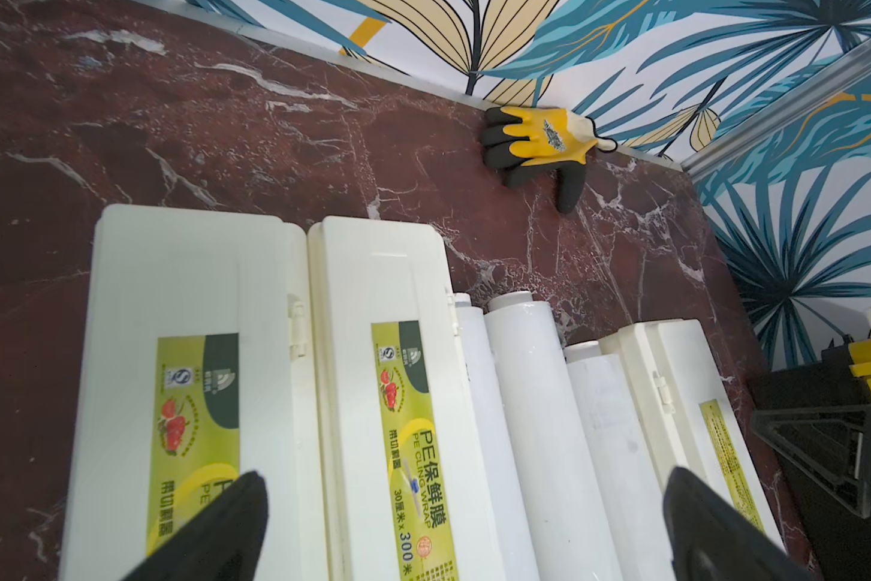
the label at (427, 562) offset from gripper (L/R) ... Left by 1.7 centimetres
gap fingertips the milky plastic wrap roll at (579, 569) ... 24.3 centimetres
fingers to the label at (427, 562) forward along the approach axis ... 4.7 centimetres
the label at (427, 562) up/down offset (gripper frame) ... Down by 11.9 centimetres
